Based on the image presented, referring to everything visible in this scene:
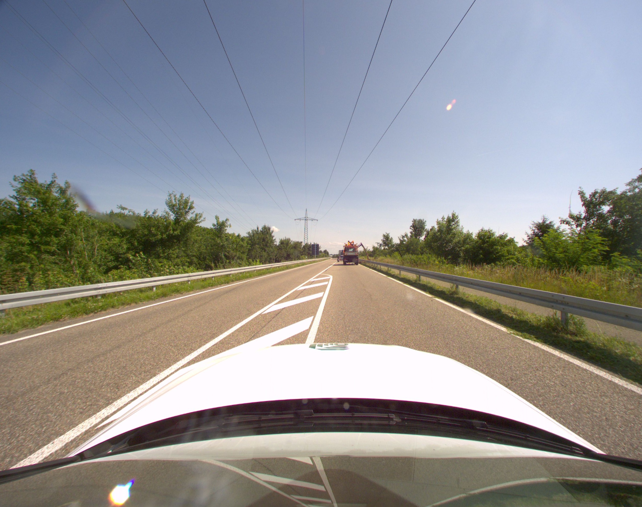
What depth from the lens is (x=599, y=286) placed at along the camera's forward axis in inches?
281

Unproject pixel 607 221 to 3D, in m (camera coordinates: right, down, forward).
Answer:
(17.18, -1.87, 14.66)

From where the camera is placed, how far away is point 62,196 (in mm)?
12632

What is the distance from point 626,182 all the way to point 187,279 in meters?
21.6

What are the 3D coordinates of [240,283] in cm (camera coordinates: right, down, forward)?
(-479, 174, 1348)

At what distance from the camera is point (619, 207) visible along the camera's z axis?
1326 centimetres

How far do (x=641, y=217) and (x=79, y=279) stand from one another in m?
26.1

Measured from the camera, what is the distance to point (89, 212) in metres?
14.0

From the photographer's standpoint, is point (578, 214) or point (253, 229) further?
point (253, 229)

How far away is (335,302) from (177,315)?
4472 millimetres

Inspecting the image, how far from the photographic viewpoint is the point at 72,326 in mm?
5297

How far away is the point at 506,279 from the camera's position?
1076cm

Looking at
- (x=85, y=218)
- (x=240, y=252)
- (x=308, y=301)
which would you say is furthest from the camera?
(x=240, y=252)

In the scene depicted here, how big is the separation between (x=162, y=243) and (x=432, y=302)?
18.3 meters

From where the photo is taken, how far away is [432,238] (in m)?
28.0

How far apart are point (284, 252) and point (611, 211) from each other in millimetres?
49687

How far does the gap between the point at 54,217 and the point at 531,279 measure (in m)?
21.6

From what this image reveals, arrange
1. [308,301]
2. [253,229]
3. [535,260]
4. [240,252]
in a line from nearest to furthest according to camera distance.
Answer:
[308,301] → [535,260] → [240,252] → [253,229]

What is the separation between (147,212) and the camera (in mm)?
15868

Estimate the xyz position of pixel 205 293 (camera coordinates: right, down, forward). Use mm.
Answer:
(-4948, 1696, 9877)

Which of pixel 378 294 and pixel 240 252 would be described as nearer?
pixel 378 294

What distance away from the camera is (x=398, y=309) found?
6697 mm

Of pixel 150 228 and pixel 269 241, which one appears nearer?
pixel 150 228
